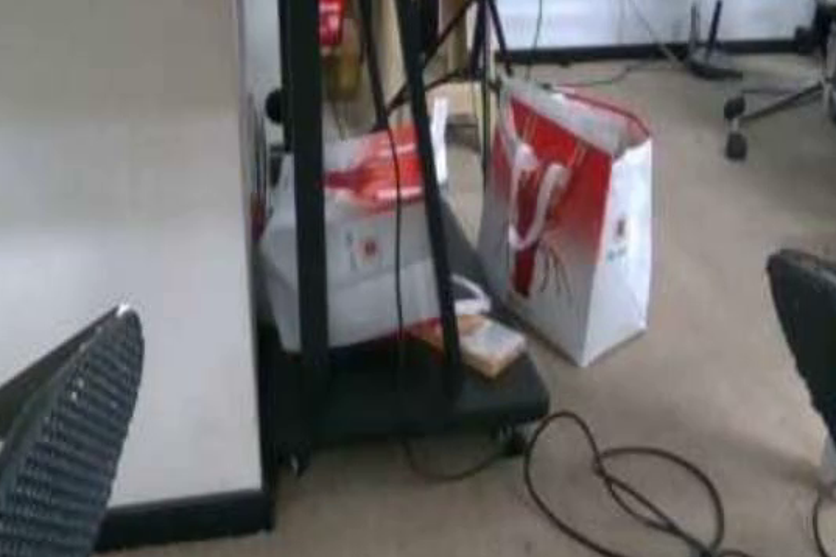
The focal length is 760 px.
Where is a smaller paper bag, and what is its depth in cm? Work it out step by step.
Location: (573, 232)
Edges: (482, 216), (652, 234)
Apparent size = √((652 − 482)² + (234 − 216)²) = 171 px
True size ≈ 30.9 cm
Distance from the camera = focal length × true size ÷ apparent size = 760 × 30.9 ÷ 171 = 137.3 cm
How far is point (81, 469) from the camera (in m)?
0.096
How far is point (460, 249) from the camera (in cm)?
146.8
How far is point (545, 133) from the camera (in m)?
1.317
